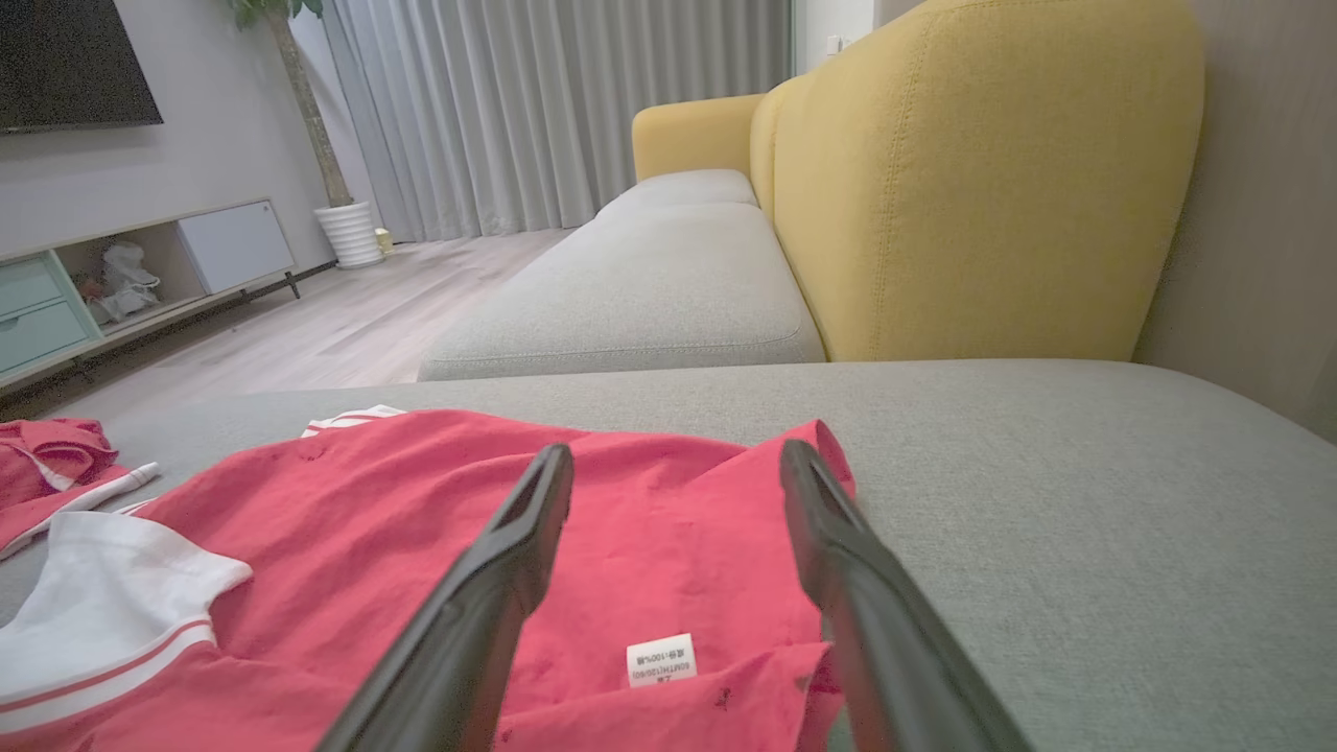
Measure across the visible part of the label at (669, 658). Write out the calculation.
Real size ≈ 2.7 cm
Opposite edges: (627, 667), (694, 654)
Apparent size = √((694 − 627)² + (667 − 654)²) = 68 px
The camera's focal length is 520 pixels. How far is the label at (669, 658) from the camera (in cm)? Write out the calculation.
Depth = focal length × real size / apparent size = 520 × 2.7 / 68 = 20.6 cm
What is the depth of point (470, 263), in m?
2.968
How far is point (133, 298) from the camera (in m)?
2.026
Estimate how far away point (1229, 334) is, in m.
0.451
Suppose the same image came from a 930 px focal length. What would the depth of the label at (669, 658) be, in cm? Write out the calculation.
Depth = focal length × real size / apparent size = 930 × 2.7 / 68 = 36.9 cm
